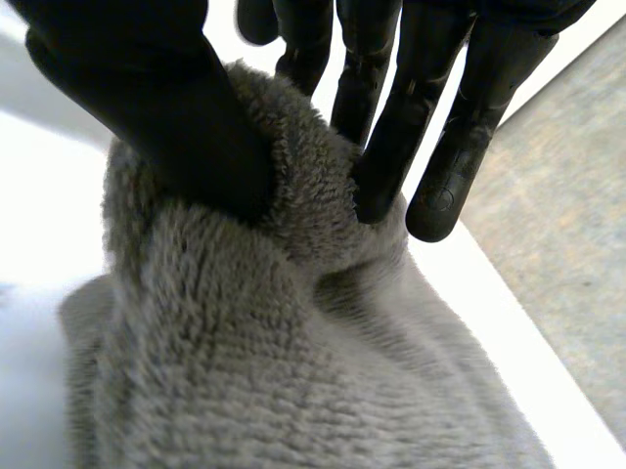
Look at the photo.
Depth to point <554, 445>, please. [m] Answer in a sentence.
I'd say 0.376 meters.

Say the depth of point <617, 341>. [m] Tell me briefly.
0.529 meters.

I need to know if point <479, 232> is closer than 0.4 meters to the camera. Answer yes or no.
no

